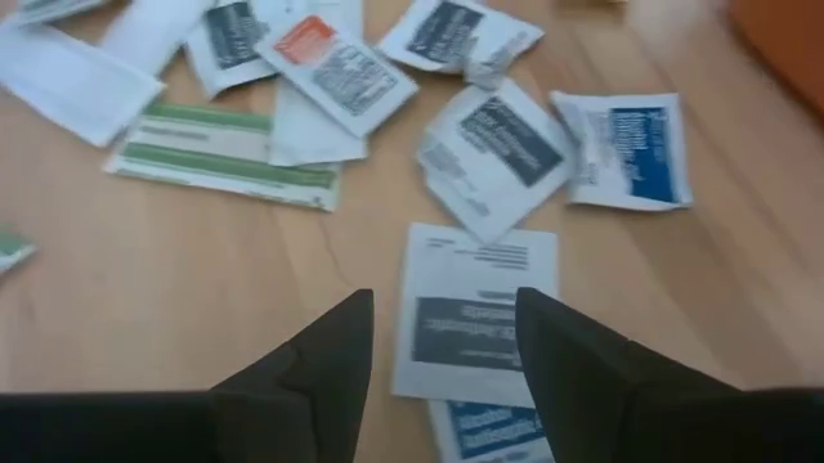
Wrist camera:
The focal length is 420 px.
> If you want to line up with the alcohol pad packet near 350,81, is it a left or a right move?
The alcohol pad packet near 350,81 lies to the gripper's left.
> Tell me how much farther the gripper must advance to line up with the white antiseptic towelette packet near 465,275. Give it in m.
The fingertips would draw even with the white antiseptic towelette packet near 465,275 after a forward move of 0.027 meters.
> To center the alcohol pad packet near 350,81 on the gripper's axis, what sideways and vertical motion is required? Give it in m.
The sideways and vertical offset from the gripper's axis to the alcohol pad packet near 350,81 is 0.033 meters left and 0.054 meters up.
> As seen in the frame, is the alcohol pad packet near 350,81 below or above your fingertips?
The alcohol pad packet near 350,81 appears above the fingertips in the frame.
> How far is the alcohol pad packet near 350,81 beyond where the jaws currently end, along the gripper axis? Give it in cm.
The approach depth from the fingertips to the alcohol pad packet near 350,81 is about 7.3 centimeters.
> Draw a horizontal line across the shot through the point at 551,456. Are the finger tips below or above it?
In the shot, the finger tips are above the point at 551,456.
